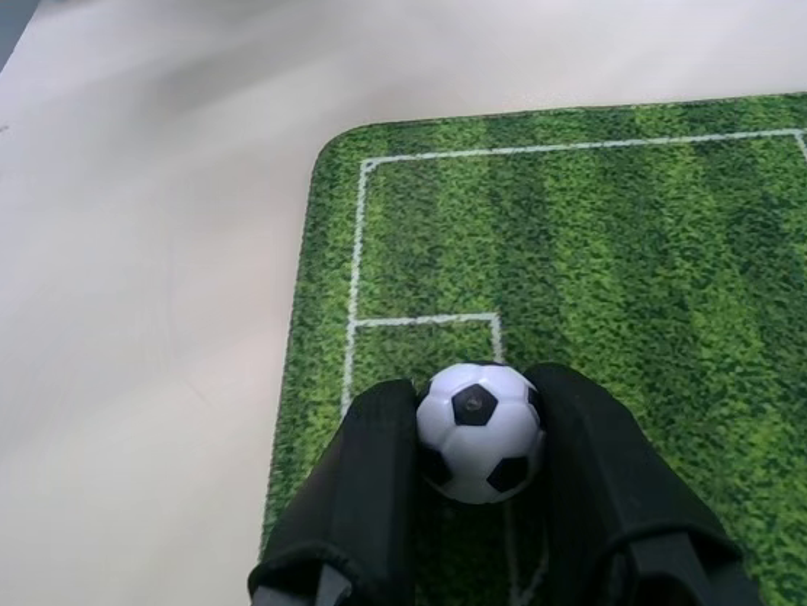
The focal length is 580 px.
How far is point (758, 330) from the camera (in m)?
0.115
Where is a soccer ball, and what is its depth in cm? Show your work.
Pixel: (479, 422)
Endpoints: (480, 364), (480, 503)
Size in the image = 503 - 364 = 139 px
Physical size ≈ 2.1 cm
Depth = focal length * physical size / size in the image = 580 * 2.1 / 139 = 8.8 cm
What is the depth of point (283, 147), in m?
0.153
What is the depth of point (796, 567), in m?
0.092
